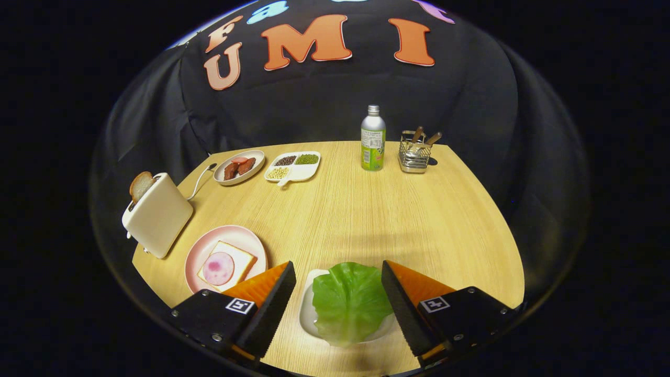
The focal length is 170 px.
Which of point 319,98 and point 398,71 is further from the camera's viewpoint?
point 319,98

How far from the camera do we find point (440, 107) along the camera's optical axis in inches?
20.31

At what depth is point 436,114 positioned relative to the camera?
543 mm

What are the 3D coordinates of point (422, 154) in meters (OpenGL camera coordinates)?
(0.214, 0.121, -0.401)

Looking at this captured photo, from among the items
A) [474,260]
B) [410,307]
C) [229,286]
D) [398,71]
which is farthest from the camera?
[398,71]

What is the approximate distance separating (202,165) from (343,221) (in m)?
0.802

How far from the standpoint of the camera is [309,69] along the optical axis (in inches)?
19.23

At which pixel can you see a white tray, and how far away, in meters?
(309,314), 0.192 meters

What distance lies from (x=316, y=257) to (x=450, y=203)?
328mm

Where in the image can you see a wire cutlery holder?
(414, 152)

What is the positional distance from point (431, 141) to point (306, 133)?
553mm

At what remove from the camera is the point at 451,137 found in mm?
598

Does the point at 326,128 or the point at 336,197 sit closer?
the point at 336,197

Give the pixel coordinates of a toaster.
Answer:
[157,214]

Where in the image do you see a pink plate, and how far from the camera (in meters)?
[200, 253], 0.259 meters

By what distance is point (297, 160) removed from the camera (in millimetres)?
520

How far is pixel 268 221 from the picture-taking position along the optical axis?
0.357 meters

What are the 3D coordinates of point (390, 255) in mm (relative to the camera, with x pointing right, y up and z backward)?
(88, -119, -272)

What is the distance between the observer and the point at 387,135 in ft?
2.167

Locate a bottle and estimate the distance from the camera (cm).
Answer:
[372, 138], 39.4 cm

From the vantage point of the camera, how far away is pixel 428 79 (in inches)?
17.39

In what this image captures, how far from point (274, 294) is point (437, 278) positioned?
26.0 cm
